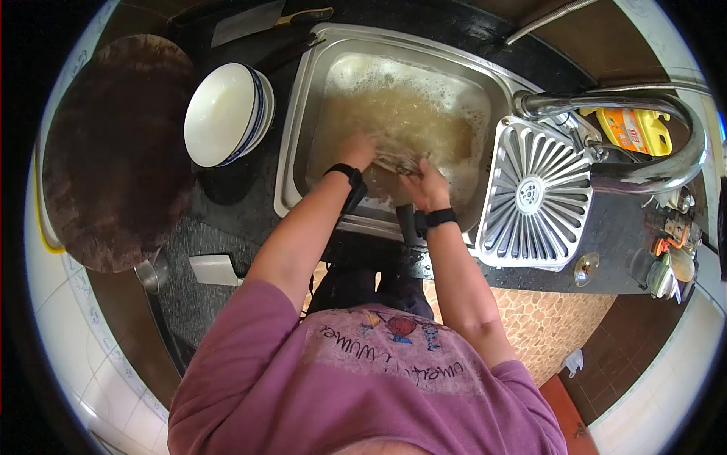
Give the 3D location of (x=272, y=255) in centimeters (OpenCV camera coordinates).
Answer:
(-13.1, 3.1, 25.7)

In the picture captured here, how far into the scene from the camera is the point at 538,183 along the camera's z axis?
48.8 cm

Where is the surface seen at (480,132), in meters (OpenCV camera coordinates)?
(0.239, -0.235, 0.490)

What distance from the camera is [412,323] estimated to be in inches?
11.21

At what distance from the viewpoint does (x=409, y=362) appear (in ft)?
0.680

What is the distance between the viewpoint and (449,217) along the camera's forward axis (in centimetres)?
37.9

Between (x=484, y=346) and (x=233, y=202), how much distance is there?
0.545 m

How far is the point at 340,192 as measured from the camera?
37.5 centimetres

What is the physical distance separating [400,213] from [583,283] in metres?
0.616

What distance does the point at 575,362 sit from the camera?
150.8cm

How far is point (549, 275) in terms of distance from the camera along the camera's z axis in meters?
0.517

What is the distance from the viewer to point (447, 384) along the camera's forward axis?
0.180 meters

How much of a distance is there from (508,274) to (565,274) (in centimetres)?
22.5

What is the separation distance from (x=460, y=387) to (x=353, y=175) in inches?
13.66

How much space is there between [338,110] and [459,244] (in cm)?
38.9

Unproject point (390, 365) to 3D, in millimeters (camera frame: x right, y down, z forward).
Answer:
(8, 120, 182)

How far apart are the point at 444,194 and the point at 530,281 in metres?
0.370

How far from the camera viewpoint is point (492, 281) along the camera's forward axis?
51.5 centimetres
